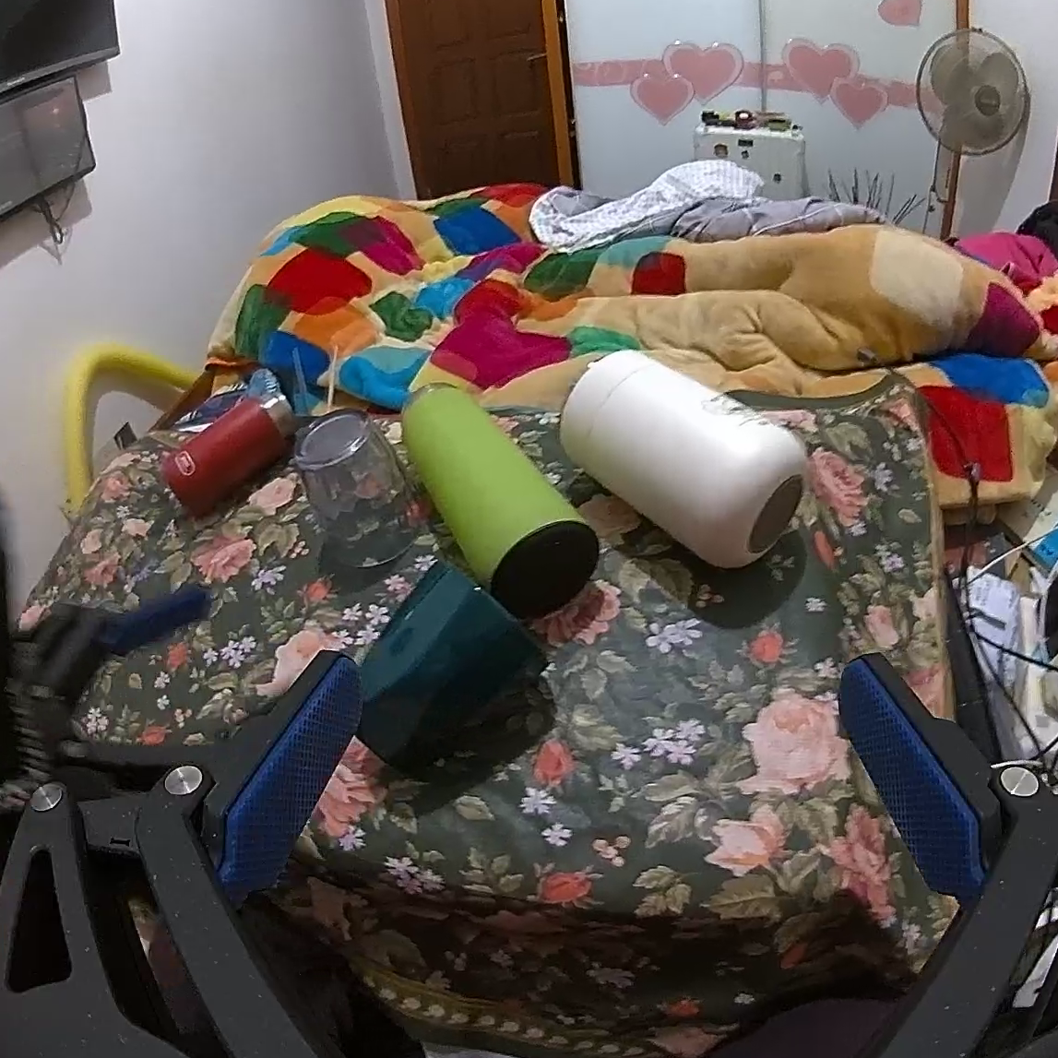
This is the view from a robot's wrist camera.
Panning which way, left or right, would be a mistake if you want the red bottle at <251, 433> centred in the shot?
right
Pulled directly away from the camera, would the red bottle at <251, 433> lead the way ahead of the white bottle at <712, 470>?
yes
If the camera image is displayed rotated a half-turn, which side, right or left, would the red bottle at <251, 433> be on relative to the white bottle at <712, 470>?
right
